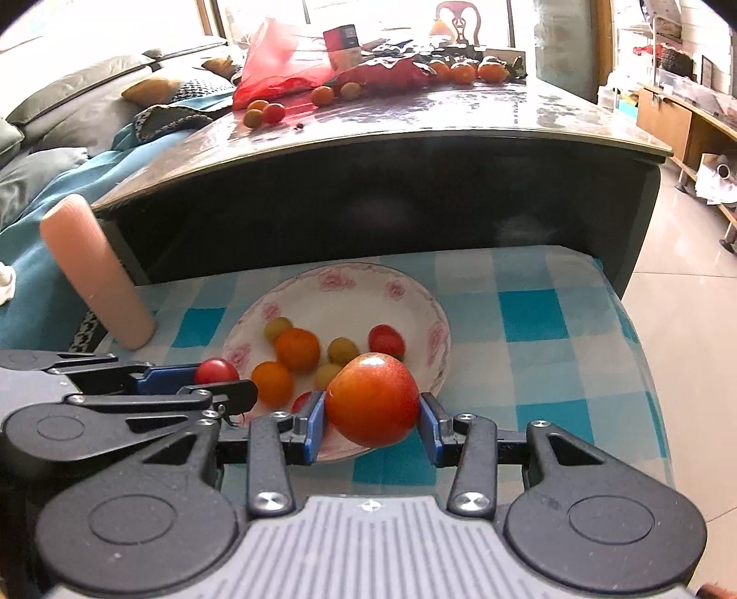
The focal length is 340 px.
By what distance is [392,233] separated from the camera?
0.33 m

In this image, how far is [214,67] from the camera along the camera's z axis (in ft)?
4.02

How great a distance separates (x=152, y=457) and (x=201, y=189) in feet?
0.99

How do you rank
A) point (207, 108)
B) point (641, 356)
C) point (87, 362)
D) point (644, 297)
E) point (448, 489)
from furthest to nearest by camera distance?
point (207, 108)
point (644, 297)
point (641, 356)
point (448, 489)
point (87, 362)

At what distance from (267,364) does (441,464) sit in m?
0.18

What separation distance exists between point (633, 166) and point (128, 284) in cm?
51.9

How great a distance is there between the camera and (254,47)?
0.52 metres

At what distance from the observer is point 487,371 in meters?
0.25

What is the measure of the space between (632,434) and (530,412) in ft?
0.28

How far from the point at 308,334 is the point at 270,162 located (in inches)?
6.05

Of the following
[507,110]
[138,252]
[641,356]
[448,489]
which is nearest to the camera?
[448,489]

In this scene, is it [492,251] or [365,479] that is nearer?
[365,479]

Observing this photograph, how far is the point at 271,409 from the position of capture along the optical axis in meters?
0.25

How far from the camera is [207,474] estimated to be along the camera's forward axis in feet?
0.22

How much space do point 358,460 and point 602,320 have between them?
0.769 ft

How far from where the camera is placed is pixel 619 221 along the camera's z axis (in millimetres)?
272

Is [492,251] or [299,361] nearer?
[299,361]

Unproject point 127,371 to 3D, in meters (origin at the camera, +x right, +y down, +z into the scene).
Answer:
(-0.132, 0.028, 0.153)

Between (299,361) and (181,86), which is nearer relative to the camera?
(299,361)

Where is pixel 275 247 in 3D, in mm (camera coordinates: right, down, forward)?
(-101, -78, 352)

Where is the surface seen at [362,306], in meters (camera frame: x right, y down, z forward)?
(-0.007, -0.012, 0.301)

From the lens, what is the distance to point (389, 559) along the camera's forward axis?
44 mm

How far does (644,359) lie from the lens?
0.740 feet
